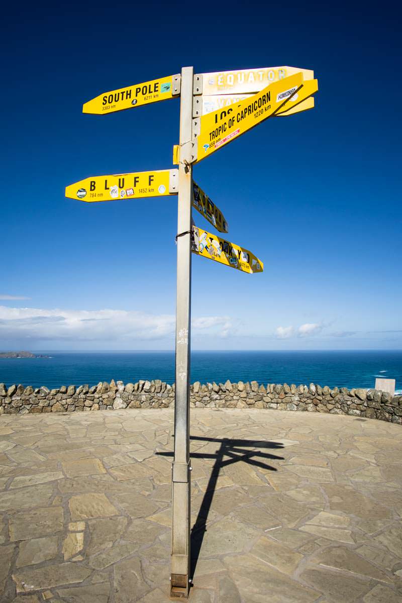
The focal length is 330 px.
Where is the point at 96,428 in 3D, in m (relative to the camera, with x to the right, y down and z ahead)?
(-2.82, 3.42, 8.82)

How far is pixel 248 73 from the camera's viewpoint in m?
3.46

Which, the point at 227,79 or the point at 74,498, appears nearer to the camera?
the point at 227,79

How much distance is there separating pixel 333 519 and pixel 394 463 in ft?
9.56

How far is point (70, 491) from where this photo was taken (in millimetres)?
5035

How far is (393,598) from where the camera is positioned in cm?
294

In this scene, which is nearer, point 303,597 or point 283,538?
point 303,597

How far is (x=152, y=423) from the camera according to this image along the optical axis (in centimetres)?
943

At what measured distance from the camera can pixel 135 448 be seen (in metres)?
7.20

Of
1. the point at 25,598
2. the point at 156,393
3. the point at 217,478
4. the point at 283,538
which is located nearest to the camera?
the point at 25,598

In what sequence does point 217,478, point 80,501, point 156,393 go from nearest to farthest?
point 80,501 < point 217,478 < point 156,393

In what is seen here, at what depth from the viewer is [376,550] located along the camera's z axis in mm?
3670

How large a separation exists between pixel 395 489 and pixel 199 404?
7312 mm

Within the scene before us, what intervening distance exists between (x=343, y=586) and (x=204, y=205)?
13.2 feet

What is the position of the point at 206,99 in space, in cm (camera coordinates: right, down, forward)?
(6, -212, 344)

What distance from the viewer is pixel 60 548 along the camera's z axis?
11.9ft

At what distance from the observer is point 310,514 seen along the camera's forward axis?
175 inches

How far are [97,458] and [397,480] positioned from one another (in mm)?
5508

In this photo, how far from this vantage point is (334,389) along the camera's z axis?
11227 mm

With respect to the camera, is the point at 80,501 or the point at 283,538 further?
the point at 80,501

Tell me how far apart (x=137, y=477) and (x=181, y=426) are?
10.9ft

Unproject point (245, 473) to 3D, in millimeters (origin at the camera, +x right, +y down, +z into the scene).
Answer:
(808, 3091, 5895)

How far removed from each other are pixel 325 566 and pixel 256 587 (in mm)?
826
